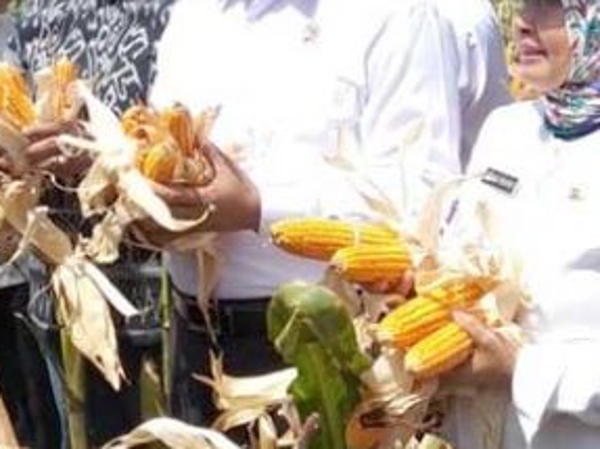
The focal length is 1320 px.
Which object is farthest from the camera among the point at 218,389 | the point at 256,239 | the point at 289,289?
the point at 256,239

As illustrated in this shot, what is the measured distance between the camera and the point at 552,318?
1.99 m

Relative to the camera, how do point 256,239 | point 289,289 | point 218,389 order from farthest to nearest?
1. point 256,239
2. point 218,389
3. point 289,289

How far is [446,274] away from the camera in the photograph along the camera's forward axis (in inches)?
80.2

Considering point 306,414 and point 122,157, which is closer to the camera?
point 306,414

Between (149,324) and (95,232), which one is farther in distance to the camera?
(149,324)

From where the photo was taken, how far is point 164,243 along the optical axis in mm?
2602

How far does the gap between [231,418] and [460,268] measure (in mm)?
515

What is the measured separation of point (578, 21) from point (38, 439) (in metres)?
2.46

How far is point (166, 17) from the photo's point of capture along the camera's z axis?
134 inches

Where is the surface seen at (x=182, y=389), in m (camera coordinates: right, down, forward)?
(-0.26, 0.37, 2.94)

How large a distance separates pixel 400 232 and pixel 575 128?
334 mm

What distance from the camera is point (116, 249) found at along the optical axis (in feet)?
8.91

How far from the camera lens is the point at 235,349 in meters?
2.79

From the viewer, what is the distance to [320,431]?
1.95 metres

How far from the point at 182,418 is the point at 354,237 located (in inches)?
36.7

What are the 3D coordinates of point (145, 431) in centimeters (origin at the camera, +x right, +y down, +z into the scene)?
(-22, 29, 185)

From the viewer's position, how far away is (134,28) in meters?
3.39

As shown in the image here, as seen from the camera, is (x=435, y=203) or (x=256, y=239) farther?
(x=256, y=239)

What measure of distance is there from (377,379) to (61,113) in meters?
1.12

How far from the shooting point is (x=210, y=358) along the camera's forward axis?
2.87m

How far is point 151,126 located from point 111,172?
0.12m

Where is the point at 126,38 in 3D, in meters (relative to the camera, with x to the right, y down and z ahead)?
(-0.45, -0.48, 3.39)
